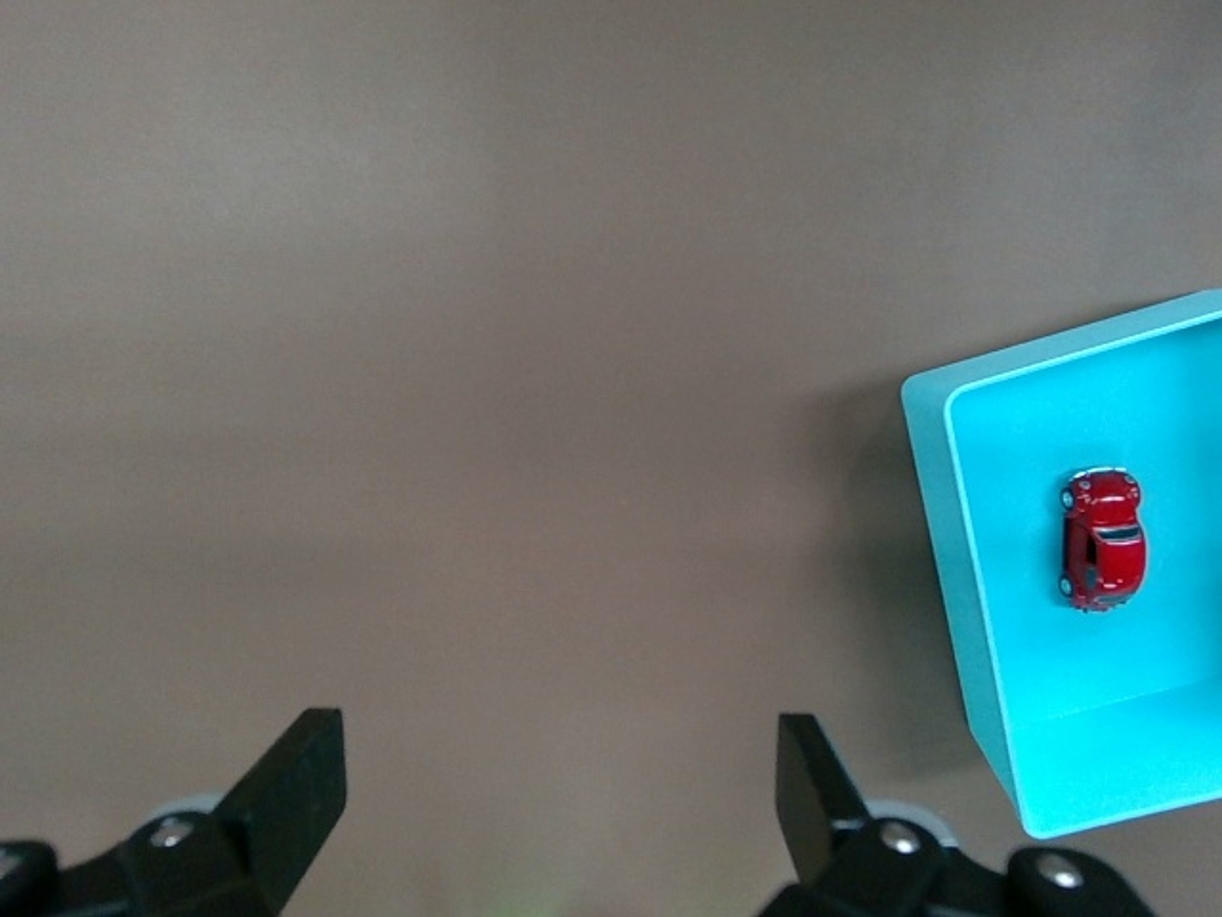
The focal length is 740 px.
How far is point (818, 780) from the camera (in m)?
0.121
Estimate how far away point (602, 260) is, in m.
0.503
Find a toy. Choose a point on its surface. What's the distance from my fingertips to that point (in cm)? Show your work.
Where the fingertips would meet: pixel (566, 730), depth ~ 16.4 cm
Toy: pixel (1104, 539), depth ~ 51.0 cm
Forward = object depth - fingertip depth = 51.0 - 16.4 = 34.6 cm
Right of the fingertips ~ 35.1 cm
Down from the fingertips ~ -0.5 cm
Straight-line distance = sqrt(forward**2 + right**2 + down**2) = sqrt(34.6**2 + 35.1**2 + (-0.5)**2) = 49.3 cm
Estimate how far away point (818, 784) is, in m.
0.120
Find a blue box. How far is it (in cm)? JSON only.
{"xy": [1093, 707], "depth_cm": 57.9}
